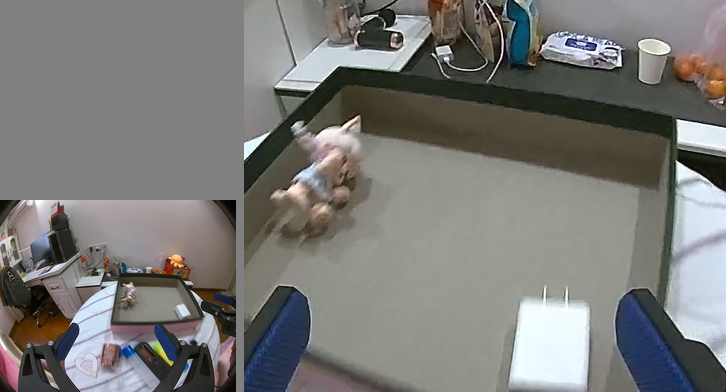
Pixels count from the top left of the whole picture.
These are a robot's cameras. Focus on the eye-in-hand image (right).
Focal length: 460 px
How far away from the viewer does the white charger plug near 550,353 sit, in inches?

The depth is 8.8 inches.

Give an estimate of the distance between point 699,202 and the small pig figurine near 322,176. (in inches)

Roughly 10.6 inches.

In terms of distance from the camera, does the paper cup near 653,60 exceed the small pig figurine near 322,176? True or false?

True

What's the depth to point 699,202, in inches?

Roughly 12.5 inches.

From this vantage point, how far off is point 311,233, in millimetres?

314 millimetres, roughly.

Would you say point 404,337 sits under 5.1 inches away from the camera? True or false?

False

